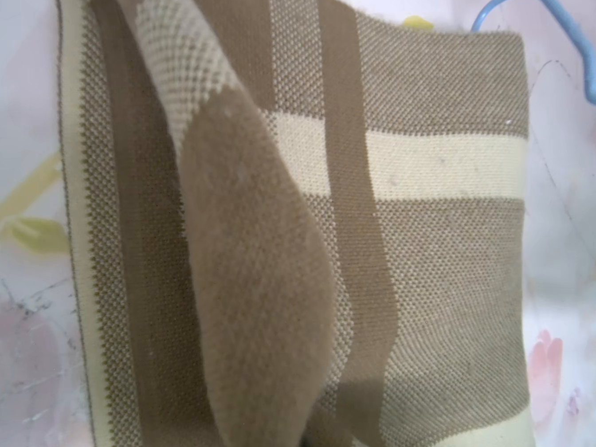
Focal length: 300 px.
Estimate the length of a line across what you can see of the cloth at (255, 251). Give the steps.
True span ~ 19.7 cm
Endpoints: (73, 259), (520, 241)
Span in the image = sqrt((520 - 73)**2 + (259 - 241)**2) = 447 px
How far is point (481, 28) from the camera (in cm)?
19.6
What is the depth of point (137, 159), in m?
0.11
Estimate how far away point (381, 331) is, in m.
0.12
